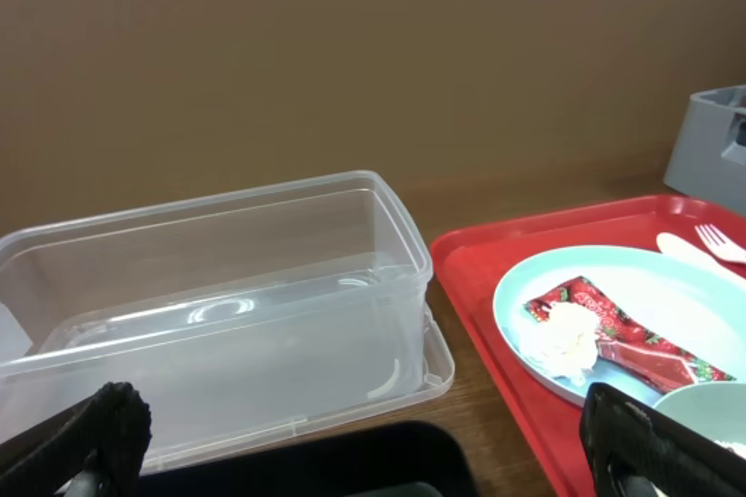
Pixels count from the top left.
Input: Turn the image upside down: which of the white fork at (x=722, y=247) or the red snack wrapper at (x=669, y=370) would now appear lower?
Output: The white fork
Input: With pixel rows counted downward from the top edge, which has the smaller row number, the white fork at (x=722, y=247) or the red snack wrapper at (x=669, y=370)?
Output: The white fork
